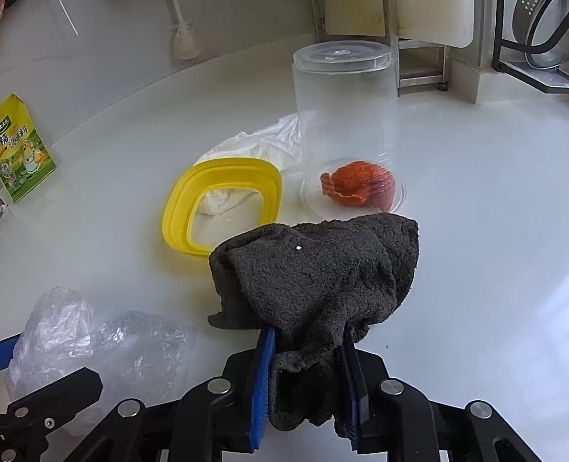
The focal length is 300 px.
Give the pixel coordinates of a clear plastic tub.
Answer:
[346,95]

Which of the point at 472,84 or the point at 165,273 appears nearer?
the point at 165,273

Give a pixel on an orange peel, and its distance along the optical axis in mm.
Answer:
[358,184], 163 mm

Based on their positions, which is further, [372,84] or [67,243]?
[67,243]

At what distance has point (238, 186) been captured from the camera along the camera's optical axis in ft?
0.632

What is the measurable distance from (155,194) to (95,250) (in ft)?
0.234

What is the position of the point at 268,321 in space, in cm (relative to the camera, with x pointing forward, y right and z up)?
(10.9, -0.6, -3.4)

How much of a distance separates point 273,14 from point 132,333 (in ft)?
1.507

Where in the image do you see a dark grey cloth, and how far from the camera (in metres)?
(317, 272), 0.116 metres

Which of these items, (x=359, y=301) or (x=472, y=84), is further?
(x=472, y=84)

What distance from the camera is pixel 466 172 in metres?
0.182

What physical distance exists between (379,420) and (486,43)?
1.139ft

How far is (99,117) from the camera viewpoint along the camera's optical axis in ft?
1.282

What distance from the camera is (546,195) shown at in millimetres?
154

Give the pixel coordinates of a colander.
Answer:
(566,18)

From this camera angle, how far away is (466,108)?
245mm

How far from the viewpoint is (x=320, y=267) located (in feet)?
0.382

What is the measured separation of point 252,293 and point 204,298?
5.7cm

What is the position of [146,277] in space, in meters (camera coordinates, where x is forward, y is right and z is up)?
(0.176, -0.091, -0.029)

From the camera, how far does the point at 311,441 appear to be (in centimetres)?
9.8

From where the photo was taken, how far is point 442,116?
0.238 meters
